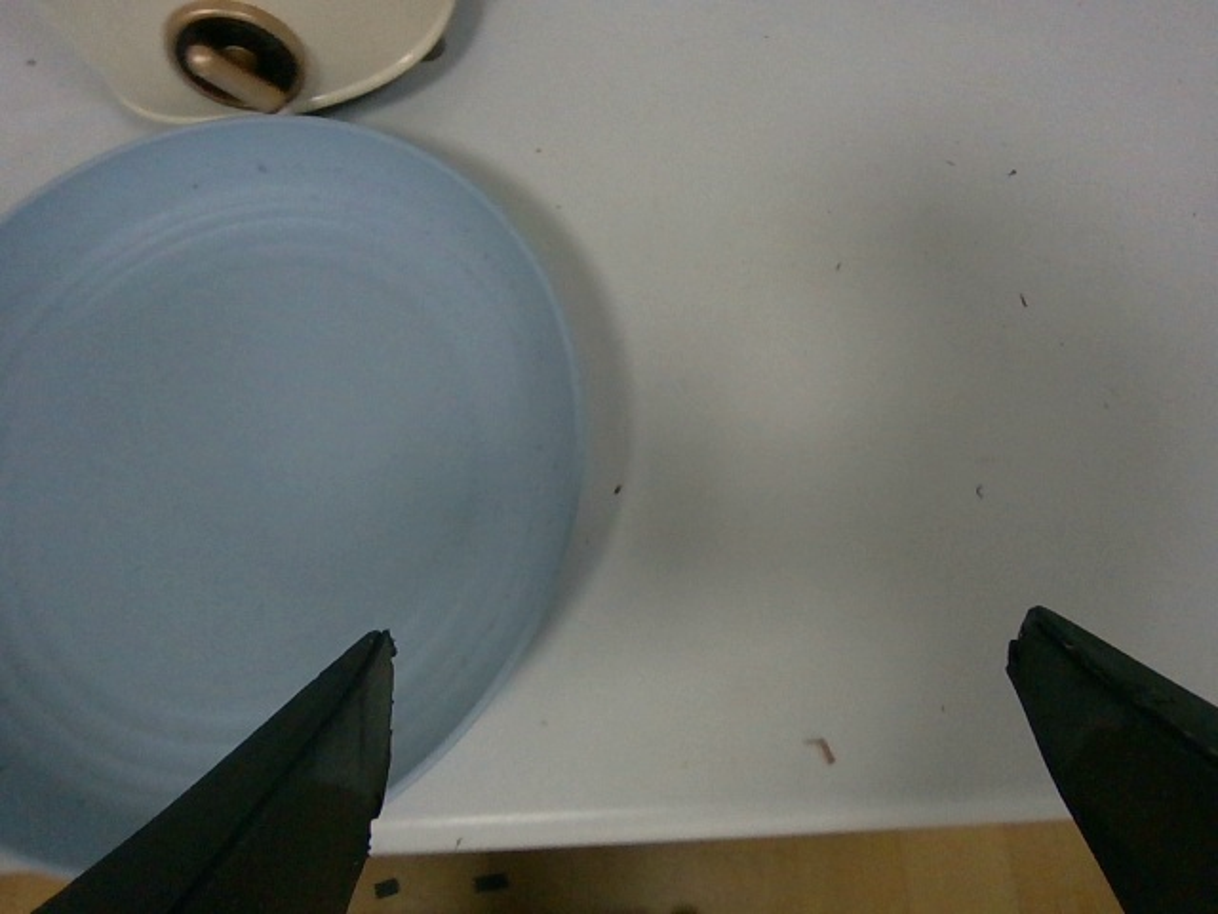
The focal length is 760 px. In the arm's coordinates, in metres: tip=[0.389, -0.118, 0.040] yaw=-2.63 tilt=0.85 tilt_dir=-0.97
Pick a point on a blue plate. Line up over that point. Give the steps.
Blue plate: pixel (290, 391)
Where the gripper would land: (675, 678)
Offset right in the image ≈ -0.122 m
Offset up in the image ≈ 0.088 m
Image right, in the arm's axes = (cos(yaw), sin(yaw)) = (cos(-2.63), sin(-2.63)) = (-0.872, -0.490)
Image up, in the arm's axes = (-sin(yaw), cos(yaw)) = (0.490, -0.872)
Move = offset right × image right + offset up × image up = -0.122 × (-0.872, -0.490) + 0.088 × (0.490, -0.872) = (0.150, -0.017) m
New position = tip + move = (0.389, -0.118) + (0.150, -0.017) = (0.539, -0.135) m
Length of the move = √(0.150² + (-0.017)²) = 0.151 m
Lined up before the move (within 0.02 m)? 0.151 ≥ 0.02, so no
